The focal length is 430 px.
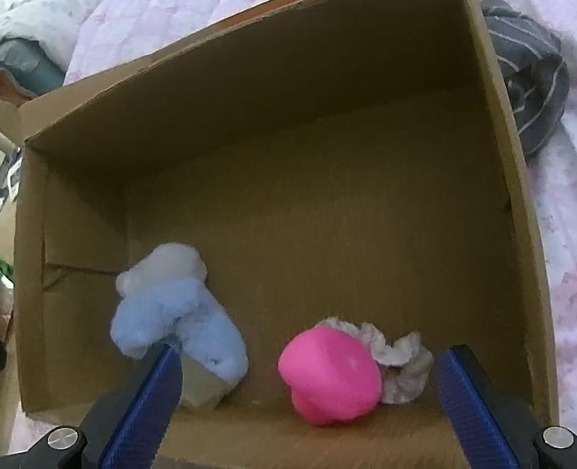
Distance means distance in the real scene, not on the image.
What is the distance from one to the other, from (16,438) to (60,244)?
0.758 feet

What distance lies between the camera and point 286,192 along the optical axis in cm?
27.2

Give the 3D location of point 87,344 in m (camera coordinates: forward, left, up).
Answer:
(0.279, 0.144, -0.077)

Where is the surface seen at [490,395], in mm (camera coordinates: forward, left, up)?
(84, -45, -36)

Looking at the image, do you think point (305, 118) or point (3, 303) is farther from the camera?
point (3, 303)

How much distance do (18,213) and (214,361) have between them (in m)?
0.161

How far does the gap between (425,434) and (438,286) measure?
85mm

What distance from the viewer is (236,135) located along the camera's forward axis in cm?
28.3

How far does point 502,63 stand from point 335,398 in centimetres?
20.6

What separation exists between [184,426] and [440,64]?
23.7cm

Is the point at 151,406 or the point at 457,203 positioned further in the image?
the point at 457,203

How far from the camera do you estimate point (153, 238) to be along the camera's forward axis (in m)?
0.321

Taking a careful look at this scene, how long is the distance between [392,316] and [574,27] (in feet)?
0.870

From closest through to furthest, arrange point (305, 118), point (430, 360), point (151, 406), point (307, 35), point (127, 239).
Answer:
point (151, 406), point (307, 35), point (430, 360), point (305, 118), point (127, 239)

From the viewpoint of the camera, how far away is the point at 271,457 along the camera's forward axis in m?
0.159

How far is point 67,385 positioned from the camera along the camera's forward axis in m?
0.254

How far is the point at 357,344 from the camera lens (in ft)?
0.625

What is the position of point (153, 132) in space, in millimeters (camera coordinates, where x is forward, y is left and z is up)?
(266, 88, 66)

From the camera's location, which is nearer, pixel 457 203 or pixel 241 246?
pixel 457 203

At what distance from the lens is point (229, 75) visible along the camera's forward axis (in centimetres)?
21.3

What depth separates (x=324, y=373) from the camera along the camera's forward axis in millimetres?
172

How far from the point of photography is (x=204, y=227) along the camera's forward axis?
298mm

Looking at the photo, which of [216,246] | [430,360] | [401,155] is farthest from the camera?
[216,246]
